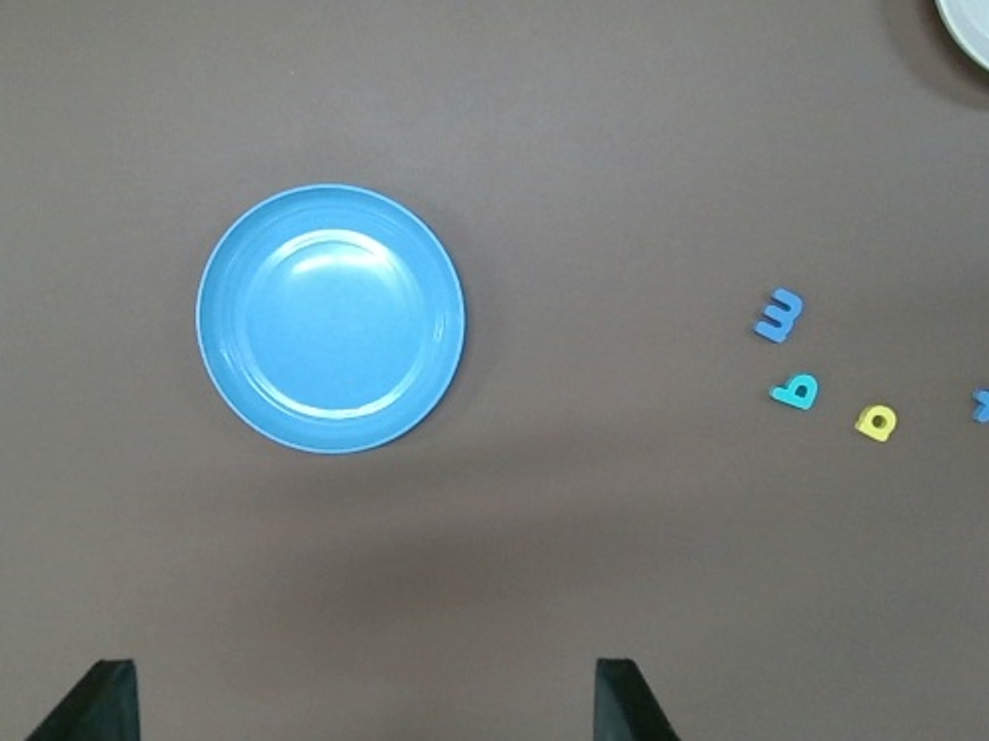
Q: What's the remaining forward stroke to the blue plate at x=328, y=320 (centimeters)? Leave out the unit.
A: 43.1
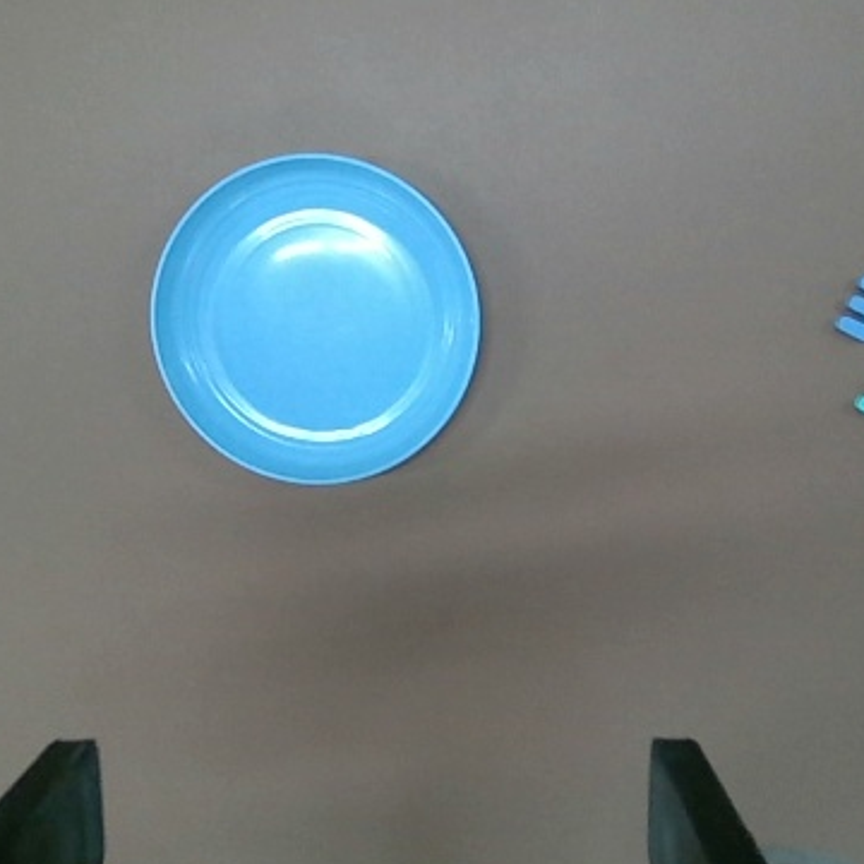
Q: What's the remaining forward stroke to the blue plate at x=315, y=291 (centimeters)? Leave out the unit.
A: 41.7
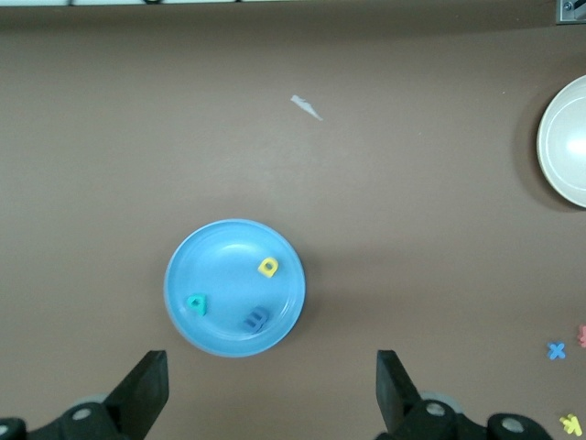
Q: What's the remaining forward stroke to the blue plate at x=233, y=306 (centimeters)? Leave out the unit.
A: 35.3
